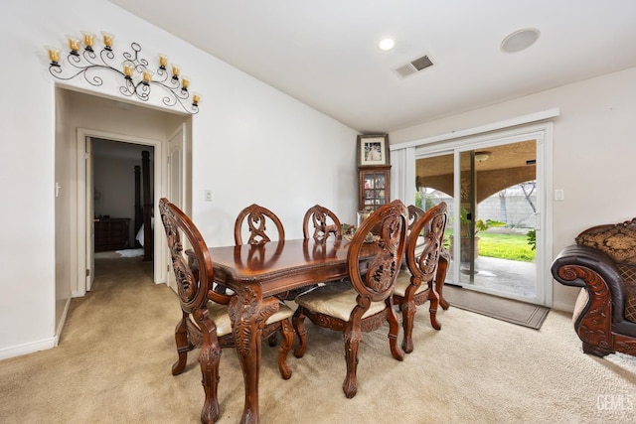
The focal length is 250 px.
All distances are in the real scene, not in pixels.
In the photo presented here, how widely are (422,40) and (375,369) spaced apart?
2583mm

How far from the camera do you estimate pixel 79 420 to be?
3.93ft

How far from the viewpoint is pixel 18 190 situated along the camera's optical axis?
5.57ft

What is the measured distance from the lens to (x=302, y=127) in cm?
343

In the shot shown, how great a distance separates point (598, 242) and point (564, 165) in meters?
0.90

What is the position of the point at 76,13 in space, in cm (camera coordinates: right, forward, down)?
(-186, 190, -153)

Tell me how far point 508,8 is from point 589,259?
1.86 metres

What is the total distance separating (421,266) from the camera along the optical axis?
175cm

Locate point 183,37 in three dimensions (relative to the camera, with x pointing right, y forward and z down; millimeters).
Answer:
(-1308, 2410, -1699)

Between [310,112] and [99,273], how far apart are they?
4.09 m

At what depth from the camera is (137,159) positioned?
6738mm

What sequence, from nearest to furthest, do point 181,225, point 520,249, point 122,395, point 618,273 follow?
point 181,225, point 122,395, point 618,273, point 520,249

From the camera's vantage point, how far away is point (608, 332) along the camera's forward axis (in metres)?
1.70

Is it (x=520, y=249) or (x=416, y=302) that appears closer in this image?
(x=416, y=302)

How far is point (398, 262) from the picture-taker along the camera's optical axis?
1483 mm

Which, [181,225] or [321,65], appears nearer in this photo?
[181,225]

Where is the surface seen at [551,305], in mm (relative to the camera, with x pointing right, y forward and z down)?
(2503, 2664, 1003)

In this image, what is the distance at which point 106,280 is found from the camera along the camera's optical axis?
3.51 m

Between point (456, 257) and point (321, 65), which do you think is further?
point (456, 257)

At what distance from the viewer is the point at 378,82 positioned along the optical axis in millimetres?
2781

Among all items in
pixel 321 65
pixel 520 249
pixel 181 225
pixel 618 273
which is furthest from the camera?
pixel 520 249

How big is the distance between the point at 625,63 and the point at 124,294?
5.57 metres

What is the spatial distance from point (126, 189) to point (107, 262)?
9.52 ft
